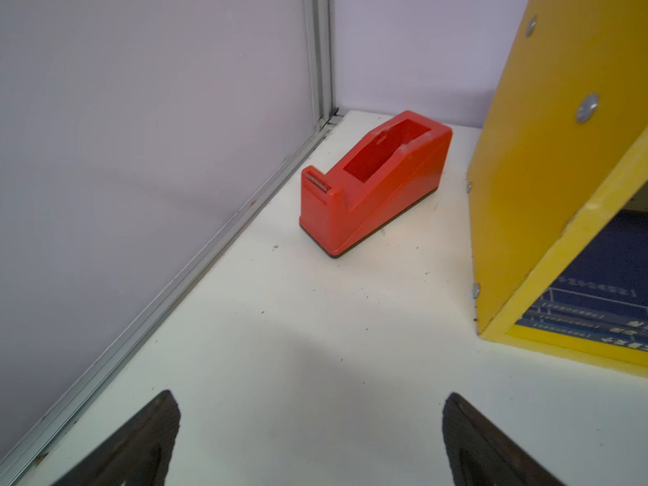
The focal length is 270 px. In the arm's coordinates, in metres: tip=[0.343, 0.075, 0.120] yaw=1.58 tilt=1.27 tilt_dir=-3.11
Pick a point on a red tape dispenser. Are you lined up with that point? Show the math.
Red tape dispenser: at (384, 176)
Spot straight below the gripper: (319, 467)
Offset right in the picture: about 0.067 m
Offset up in the picture: about 0.187 m
Picture right, in the arm's axes = (cos(yaw), sin(yaw)) = (cos(1.58), sin(1.58)) = (-0.009, 1.000)
Picture up, in the arm's axes = (-sin(yaw), cos(yaw)) = (-1.000, -0.009)
Move = offset right * picture right + offset up * picture up = 0.067 * (-0.009, 1.000) + 0.187 * (-1.000, -0.009) = (-0.188, 0.065) m
Target = tip + move = (0.343, 0.075) + (-0.188, 0.065) = (0.155, 0.140) m
Distance to move = sqrt((-0.188)^2 + 0.065^2) = 0.199 m
Lined up (within 0.02 m)? 0.199 >= 0.02, so no
